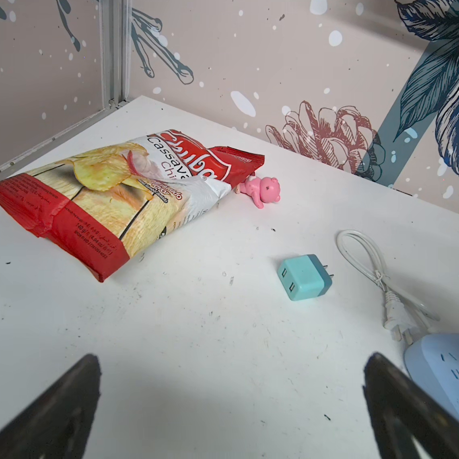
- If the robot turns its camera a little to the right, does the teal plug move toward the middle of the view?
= yes
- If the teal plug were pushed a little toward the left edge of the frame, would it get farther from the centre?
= no
